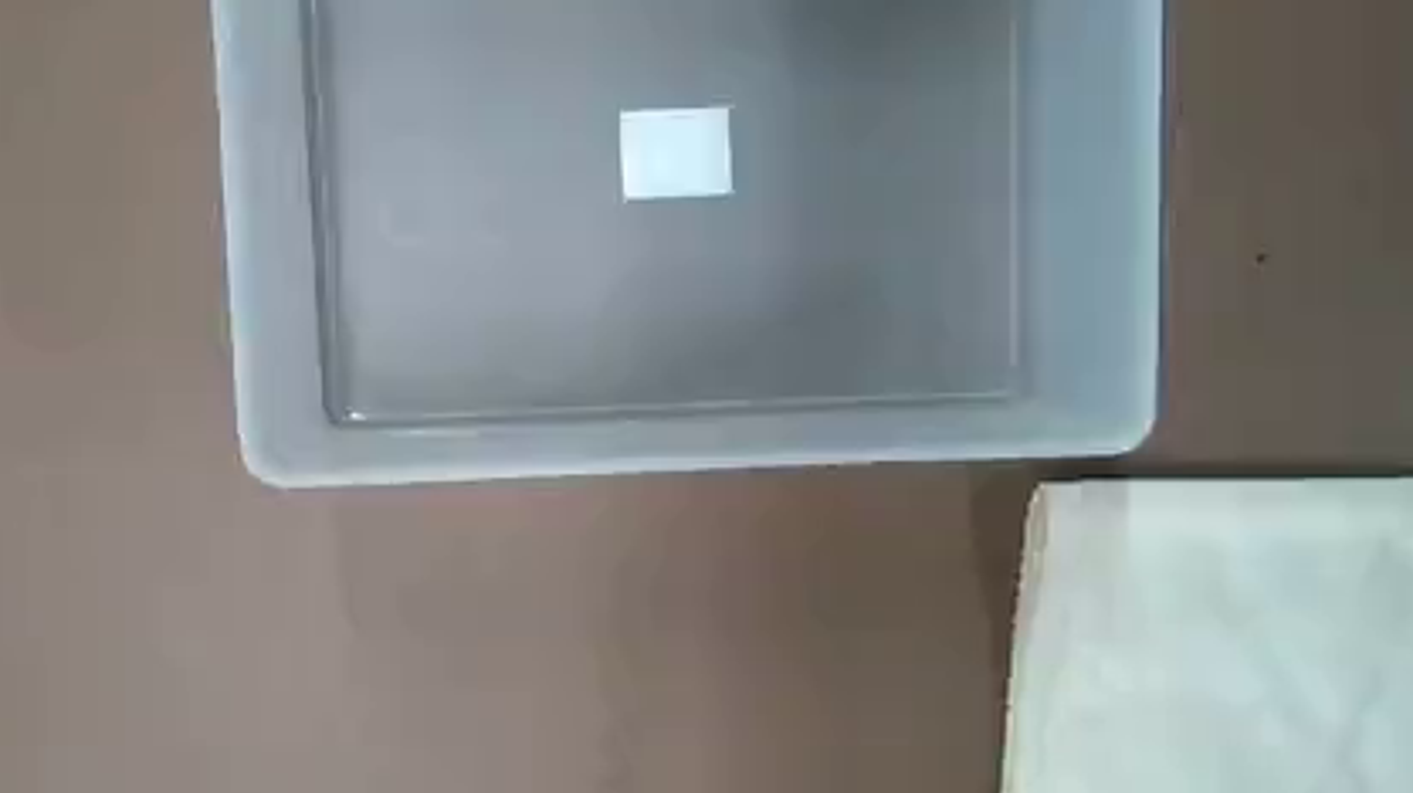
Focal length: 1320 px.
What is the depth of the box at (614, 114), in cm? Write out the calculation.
Physical size ≈ 32.6 cm
Opposite edges: (220, 131), (1161, 92)
Size in pixels = sqrt((1161 - 220)^2 + (131 - 92)^2) = 942 px
Depth = focal length * physical size / size in pixels = 1320 * 32.6 / 942 = 45.7 cm
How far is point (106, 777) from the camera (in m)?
0.590
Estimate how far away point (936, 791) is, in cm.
58.3
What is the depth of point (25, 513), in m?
0.577
